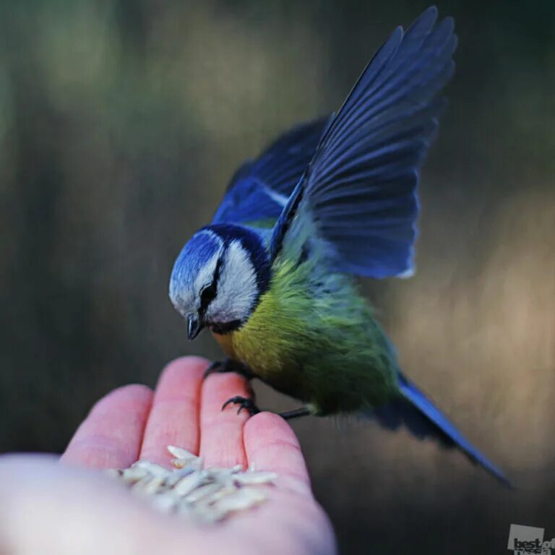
Question: Is the pile of seed at column 196, row 487 out past 37 centimeters from the camera?
Answer: no

Question: Which object, pixel column 24, row 259 or the bird at column 328, row 248, has more distance to the camera? Answer in a sentence.
Answer: Pixel column 24, row 259 is more distant.

Question: What distance is there between the pile of seed at column 196, row 487 and pixel column 7, row 339 in cm? Tell me briefly.
Answer: 15.4 centimeters

Question: Work out how far pixel column 465, row 2 is from the camera's viewpoint. [cm] Tell me briefly.
Answer: 31.6 centimeters or so.

Question: How distant is the bird at column 328, row 248 from pixel column 24, row 259 in cm? Tell me briefly.
Answer: Close to 12.3 centimeters.

